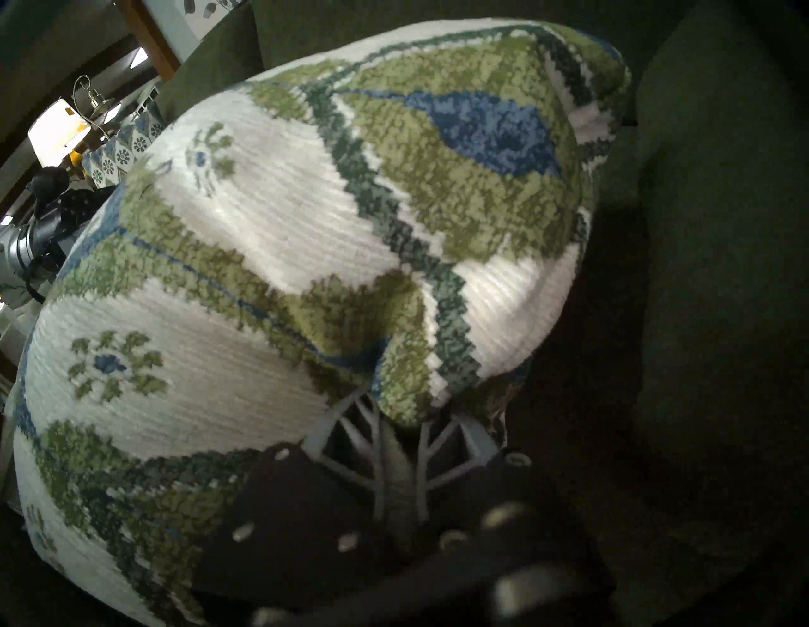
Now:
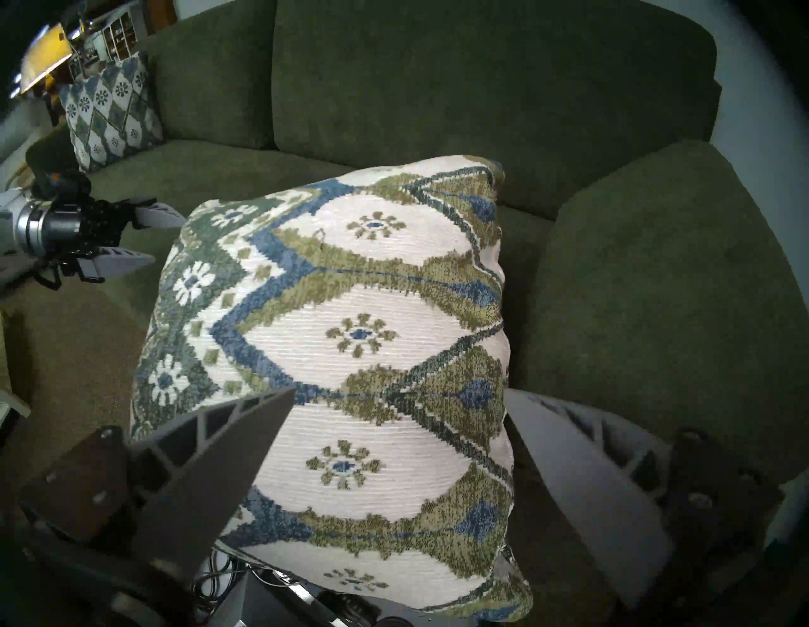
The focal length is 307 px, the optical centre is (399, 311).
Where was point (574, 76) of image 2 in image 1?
out of view
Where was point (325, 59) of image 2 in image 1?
[307, 38]
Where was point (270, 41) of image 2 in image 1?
[256, 49]
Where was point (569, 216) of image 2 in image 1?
[653, 81]
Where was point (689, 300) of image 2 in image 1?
out of view
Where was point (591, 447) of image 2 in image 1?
on the gripper
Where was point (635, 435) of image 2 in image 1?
on the gripper
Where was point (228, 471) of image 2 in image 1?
on the gripper
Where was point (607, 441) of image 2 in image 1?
on the gripper
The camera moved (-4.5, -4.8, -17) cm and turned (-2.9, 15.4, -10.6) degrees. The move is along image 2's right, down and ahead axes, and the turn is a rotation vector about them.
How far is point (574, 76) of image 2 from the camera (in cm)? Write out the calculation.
Match in image 1: out of view, so can't triangulate
Estimated depth ≈ 44.1 cm
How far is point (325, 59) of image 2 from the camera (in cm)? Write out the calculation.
Match in image 1: (307, 38)
Lens distortion: too large to triangulate
Estimated depth ≈ 63.3 cm
